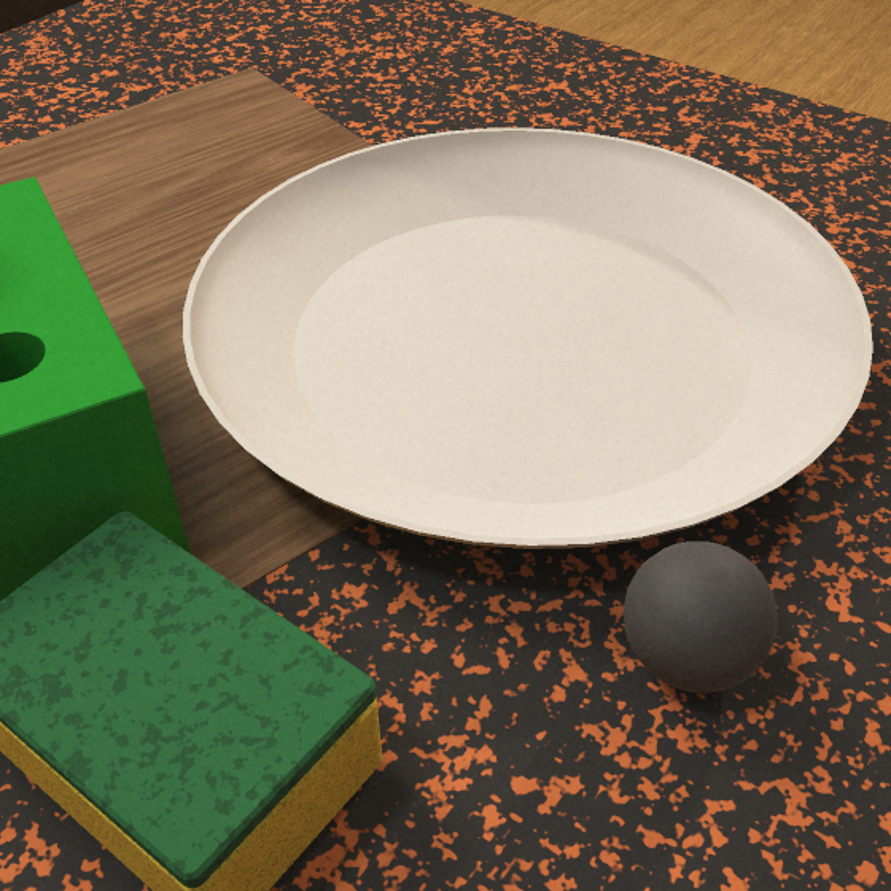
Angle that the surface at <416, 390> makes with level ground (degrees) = 0
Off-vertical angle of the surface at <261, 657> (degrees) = 90
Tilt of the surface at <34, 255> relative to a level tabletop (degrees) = 0
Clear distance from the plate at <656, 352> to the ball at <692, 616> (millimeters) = 6
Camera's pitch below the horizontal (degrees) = 44
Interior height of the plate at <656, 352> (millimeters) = 22
